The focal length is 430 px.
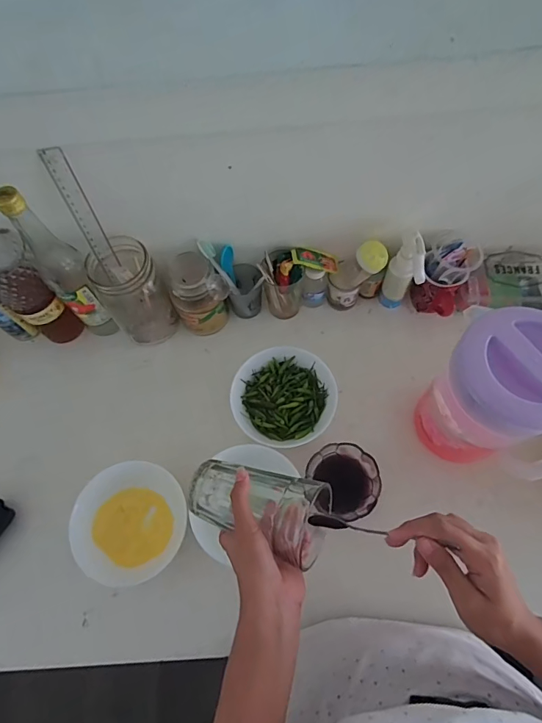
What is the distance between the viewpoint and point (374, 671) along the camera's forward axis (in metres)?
0.363

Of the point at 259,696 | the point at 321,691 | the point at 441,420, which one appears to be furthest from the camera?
the point at 441,420

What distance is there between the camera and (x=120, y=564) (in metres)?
0.543

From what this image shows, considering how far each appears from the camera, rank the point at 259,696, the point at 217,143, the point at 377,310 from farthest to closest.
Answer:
the point at 377,310, the point at 217,143, the point at 259,696

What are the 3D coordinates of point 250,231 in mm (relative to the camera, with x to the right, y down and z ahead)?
(-33, -211, 693)

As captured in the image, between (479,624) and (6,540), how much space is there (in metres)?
0.569

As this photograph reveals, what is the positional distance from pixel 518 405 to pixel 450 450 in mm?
156

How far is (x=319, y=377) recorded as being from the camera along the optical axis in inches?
24.31

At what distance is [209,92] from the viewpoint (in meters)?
0.568

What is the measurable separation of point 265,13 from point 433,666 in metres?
0.731

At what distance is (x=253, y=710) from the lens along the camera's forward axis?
11.99 inches

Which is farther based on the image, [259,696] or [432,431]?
[432,431]

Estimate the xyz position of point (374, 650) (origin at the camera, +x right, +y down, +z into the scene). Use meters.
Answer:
(0.094, 0.262, 0.387)

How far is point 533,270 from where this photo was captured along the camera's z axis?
0.626 m

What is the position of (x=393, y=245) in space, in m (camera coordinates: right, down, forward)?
(0.170, -0.161, 0.592)

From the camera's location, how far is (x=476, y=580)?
325 mm

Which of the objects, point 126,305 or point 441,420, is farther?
point 126,305

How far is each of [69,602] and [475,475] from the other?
1.822ft

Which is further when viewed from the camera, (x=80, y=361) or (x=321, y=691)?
(x=80, y=361)

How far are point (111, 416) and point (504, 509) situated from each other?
0.590 metres

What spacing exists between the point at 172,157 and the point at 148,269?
0.153 m

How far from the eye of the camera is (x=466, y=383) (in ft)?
1.402

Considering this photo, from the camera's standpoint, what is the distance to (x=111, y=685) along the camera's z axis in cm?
122.3
